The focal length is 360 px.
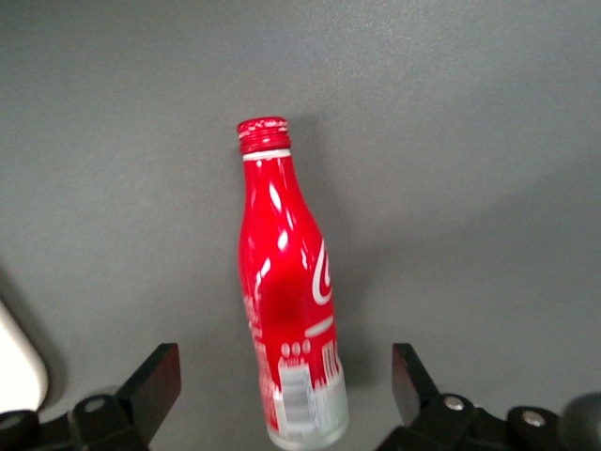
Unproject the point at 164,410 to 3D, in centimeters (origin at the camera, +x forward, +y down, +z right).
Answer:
(12.6, 6.5, -4.9)

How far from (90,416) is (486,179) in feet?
0.707

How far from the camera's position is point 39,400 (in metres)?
0.233

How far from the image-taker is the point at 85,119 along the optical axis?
0.688ft

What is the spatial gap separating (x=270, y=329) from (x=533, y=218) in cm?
16.6

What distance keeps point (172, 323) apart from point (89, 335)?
5.4 centimetres

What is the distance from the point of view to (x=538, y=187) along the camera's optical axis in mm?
211

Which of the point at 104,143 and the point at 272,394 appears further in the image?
the point at 104,143

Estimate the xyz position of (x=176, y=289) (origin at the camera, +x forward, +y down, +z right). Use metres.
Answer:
(0.228, 0.040, -0.081)

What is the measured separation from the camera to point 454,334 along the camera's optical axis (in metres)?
0.227

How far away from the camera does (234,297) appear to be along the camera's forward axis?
0.226 m

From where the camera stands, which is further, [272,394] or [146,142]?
[146,142]

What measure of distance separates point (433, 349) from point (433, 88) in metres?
0.158

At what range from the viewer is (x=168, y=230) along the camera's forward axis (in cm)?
22.6

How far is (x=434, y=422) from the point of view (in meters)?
0.087

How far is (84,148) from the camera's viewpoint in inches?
8.36

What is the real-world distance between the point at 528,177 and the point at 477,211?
0.035m

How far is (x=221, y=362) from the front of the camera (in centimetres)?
23.1

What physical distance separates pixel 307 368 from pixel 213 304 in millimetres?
78

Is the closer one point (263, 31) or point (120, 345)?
point (263, 31)

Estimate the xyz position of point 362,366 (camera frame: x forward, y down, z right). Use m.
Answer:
(0.230, 0.090, 0.037)
